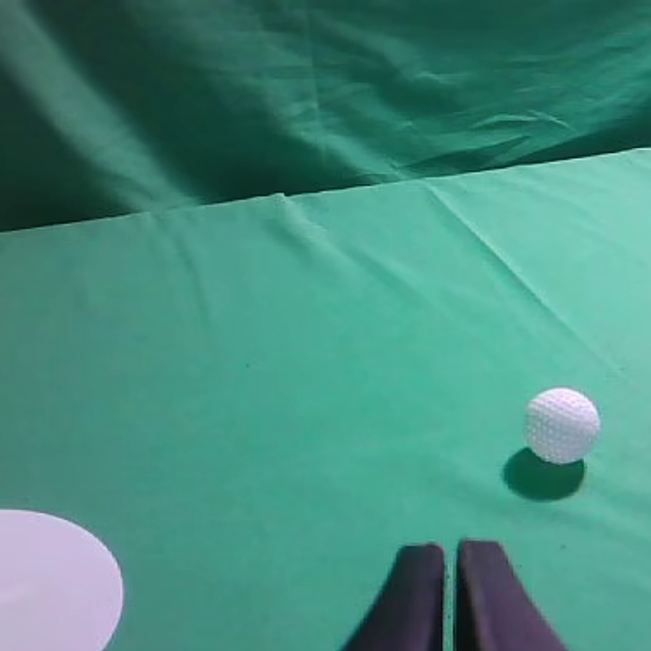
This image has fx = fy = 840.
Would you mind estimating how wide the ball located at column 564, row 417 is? 0.038 m
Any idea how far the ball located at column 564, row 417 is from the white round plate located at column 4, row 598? 0.272 m
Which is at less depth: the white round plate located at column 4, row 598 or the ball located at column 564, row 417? the white round plate
